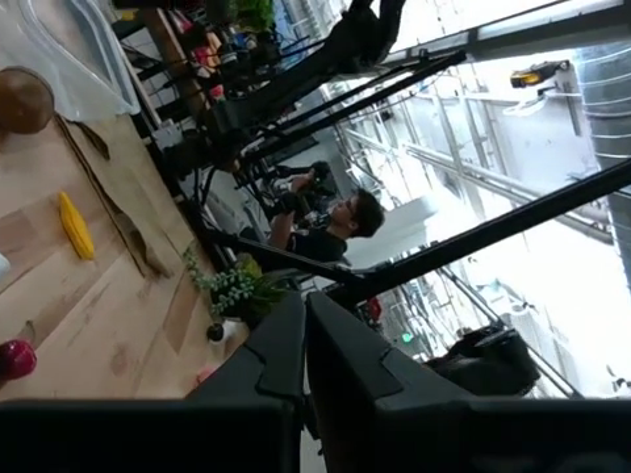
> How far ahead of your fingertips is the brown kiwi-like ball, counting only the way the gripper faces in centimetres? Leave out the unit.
27.0
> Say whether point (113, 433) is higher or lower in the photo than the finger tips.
lower
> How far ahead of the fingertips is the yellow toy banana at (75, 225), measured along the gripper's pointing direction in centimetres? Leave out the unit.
27.0
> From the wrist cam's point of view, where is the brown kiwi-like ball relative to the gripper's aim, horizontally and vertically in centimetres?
left 21.8; up 5.0
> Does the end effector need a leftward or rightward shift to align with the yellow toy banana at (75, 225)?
left
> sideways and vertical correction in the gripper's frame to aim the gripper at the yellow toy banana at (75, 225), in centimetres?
left 19.0; down 6.4
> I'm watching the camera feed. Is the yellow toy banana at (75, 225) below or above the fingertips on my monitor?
above
